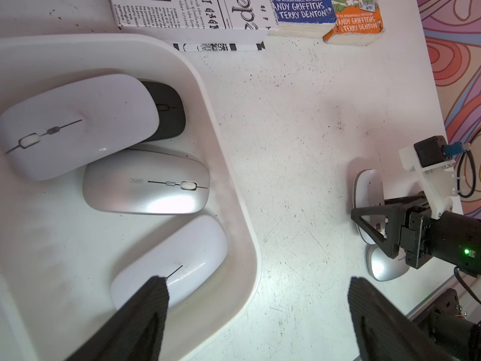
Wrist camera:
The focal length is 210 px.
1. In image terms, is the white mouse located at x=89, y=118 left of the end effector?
Yes
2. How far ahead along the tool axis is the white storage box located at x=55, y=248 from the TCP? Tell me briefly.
Estimated 7 cm.
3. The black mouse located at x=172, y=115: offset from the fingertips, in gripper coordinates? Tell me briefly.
Shift 10 cm left, 3 cm up and 16 cm forward.
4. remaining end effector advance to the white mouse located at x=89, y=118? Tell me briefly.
I'd say 11 cm.
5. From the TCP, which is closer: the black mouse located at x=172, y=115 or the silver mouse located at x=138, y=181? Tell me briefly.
The closer one is the silver mouse.
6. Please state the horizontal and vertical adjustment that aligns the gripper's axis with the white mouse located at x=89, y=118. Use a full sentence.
It's 14 cm left and 4 cm up in the gripper's frame.
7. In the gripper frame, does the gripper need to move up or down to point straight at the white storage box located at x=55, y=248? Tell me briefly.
Go down.
